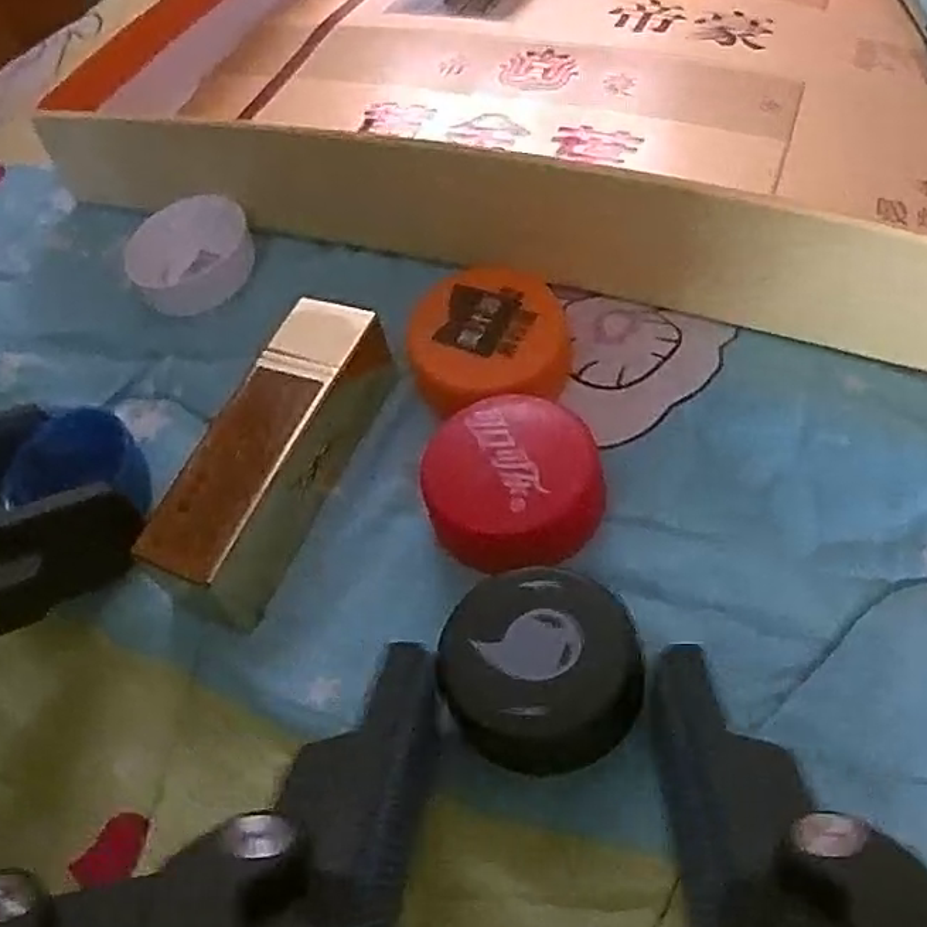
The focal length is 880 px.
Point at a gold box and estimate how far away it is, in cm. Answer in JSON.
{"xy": [225, 531], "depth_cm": 13.3}
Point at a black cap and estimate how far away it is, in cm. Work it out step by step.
Pixel: (539, 651)
Opposite edges: (516, 572), (565, 770)
Size in pixels = sqrt((565 - 516)^2 + (770 - 572)^2) = 204 px
Real size: about 3.0 cm
Distance = focal length * real size / size in pixels = 880 * 3.0 / 204 = 12.9 cm
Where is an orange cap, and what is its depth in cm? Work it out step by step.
Pixel: (493, 326)
Opposite edges: (406, 348), (567, 324)
Size in pixels = sqrt((567 - 406)^2 + (348 - 324)^2) = 163 px
Real size: about 2.9 cm
Distance = focal length * real size / size in pixels = 880 * 2.9 / 163 = 15.7 cm
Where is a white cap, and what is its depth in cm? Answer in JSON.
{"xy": [194, 249], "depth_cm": 18.6}
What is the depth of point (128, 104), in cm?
22.2
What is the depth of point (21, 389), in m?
0.176
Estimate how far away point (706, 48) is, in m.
0.224
